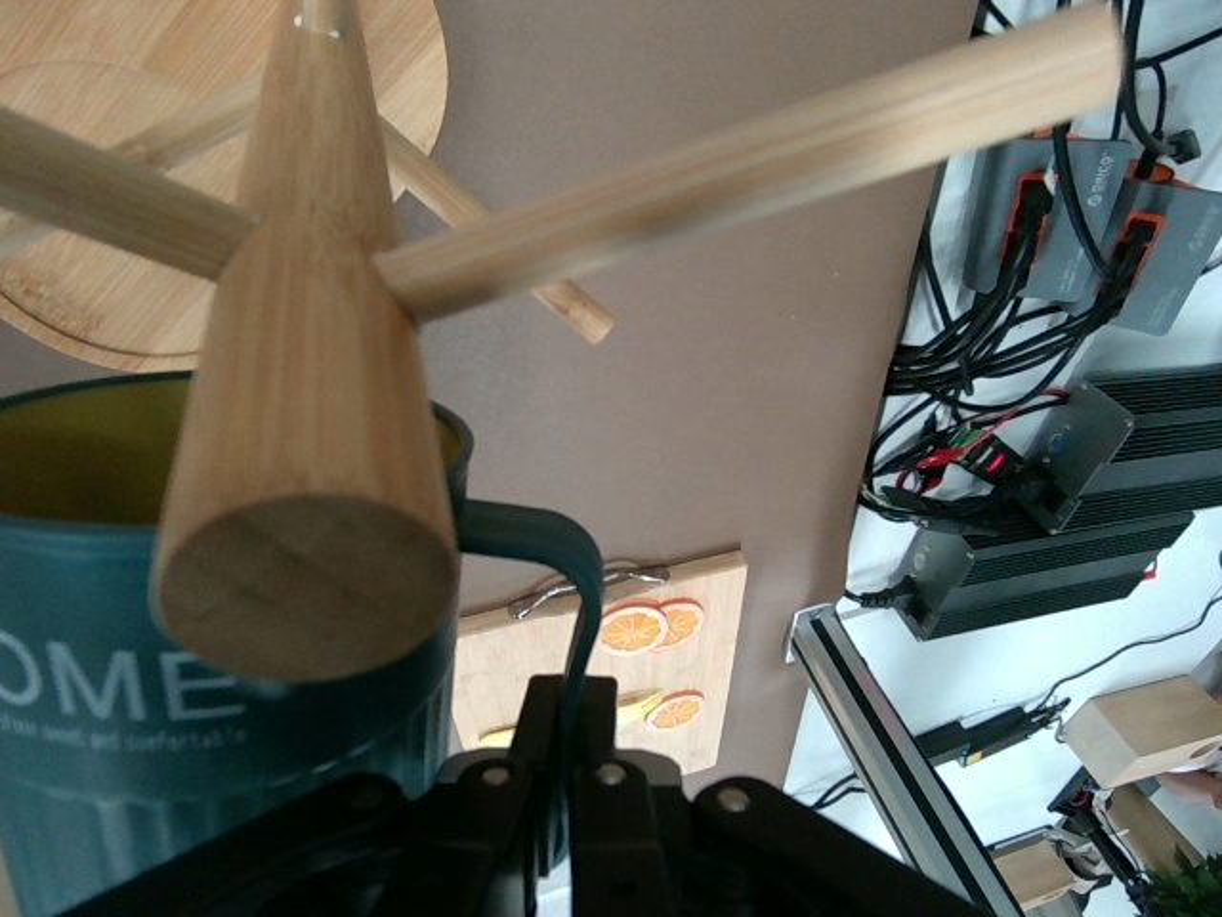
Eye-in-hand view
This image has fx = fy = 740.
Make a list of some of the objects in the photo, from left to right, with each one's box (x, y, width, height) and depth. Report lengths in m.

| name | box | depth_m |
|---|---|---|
| round wooden board | [0, 0, 447, 373] | 0.259 |
| wooden cutting board | [453, 550, 294, 224] | 0.540 |
| orange slice | [600, 604, 68, 51] | 0.554 |
| orange slice | [645, 690, 60, 42] | 0.665 |
| orange slice | [655, 598, 50, 53] | 0.568 |
| black power supply | [886, 506, 307, 134] | 0.617 |
| gray electronic box | [964, 138, 168, 164] | 0.415 |
| black power supply | [1018, 365, 204, 168] | 0.543 |
| wooden box | [1064, 676, 158, 111] | 1.025 |
| gray electronic box | [1064, 180, 158, 156] | 0.422 |

